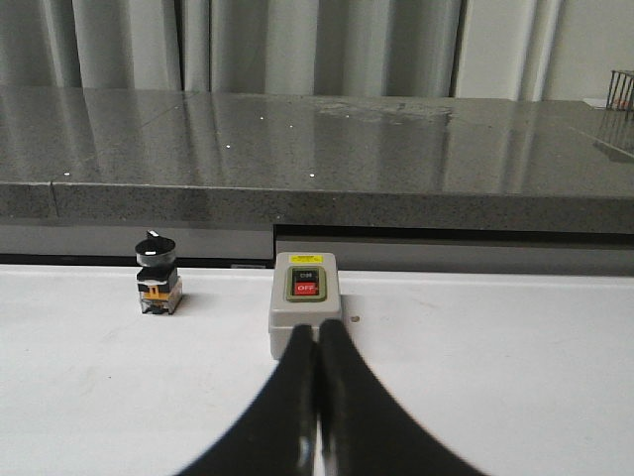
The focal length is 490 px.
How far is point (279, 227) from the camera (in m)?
0.529
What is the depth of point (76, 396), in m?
0.359
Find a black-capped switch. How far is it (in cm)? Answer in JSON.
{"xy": [159, 283], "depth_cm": 43.7}
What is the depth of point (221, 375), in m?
0.383
